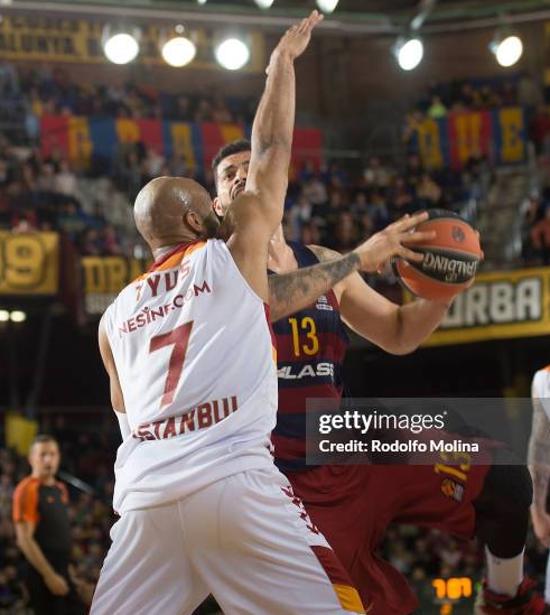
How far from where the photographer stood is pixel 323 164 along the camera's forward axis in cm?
2093

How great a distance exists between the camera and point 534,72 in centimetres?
2272

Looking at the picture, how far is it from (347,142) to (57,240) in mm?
9052

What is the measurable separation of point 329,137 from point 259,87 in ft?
6.05

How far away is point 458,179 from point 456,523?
15174mm

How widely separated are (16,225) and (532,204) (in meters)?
7.77

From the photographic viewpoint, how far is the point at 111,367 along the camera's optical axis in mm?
4349

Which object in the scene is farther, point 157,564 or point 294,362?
point 294,362

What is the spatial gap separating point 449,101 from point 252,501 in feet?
64.9

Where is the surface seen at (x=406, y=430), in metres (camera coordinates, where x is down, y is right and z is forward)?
(0.60, 0.64, 5.53)

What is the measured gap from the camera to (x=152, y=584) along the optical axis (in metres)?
3.68

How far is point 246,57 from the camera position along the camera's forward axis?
45.1ft

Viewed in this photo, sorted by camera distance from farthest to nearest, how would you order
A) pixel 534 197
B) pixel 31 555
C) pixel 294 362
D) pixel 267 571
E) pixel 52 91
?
1. pixel 52 91
2. pixel 534 197
3. pixel 31 555
4. pixel 294 362
5. pixel 267 571

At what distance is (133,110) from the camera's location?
21593 millimetres

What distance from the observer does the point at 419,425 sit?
18.1ft

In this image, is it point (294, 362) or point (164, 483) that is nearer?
point (164, 483)

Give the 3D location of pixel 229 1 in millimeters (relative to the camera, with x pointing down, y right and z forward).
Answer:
(-5372, -807, 19956)

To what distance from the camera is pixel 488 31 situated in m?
23.9

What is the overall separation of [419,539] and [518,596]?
383 inches

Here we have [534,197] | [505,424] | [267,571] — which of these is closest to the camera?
[267,571]

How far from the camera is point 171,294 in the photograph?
12.9 ft

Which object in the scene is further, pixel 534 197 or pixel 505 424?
pixel 534 197

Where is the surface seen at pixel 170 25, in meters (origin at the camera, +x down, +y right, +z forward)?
(-3.17, -1.17, 12.75)
